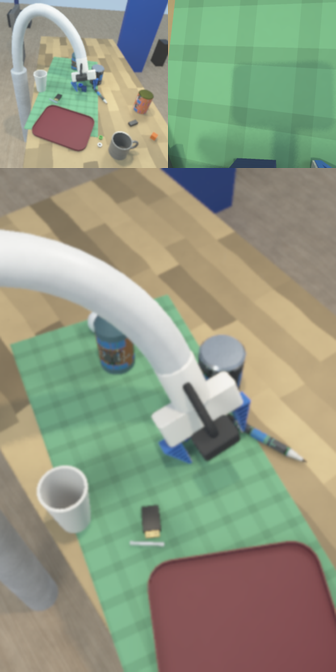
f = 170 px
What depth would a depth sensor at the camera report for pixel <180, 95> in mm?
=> 132 mm.
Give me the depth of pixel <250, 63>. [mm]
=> 121 mm.
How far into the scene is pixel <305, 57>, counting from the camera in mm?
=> 114 mm.
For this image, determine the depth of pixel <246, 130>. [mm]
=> 119 mm.
